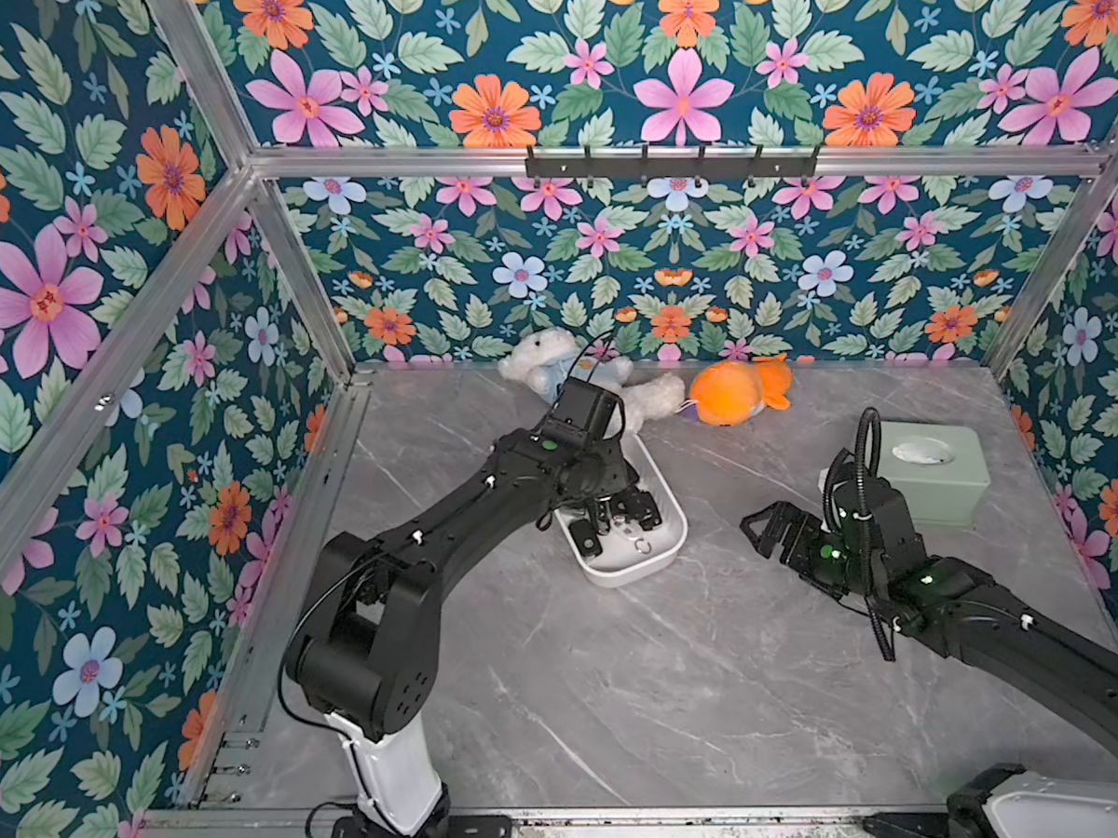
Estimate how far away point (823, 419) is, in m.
1.143
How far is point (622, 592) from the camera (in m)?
0.952
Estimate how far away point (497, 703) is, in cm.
86.1
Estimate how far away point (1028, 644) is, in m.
0.532
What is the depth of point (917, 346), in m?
1.237
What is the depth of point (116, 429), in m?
0.747
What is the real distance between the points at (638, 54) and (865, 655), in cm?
82.0
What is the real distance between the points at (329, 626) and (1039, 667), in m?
0.528
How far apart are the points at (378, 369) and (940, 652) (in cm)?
103.3
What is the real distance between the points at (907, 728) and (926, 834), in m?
0.125
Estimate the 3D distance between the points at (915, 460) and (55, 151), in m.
1.076
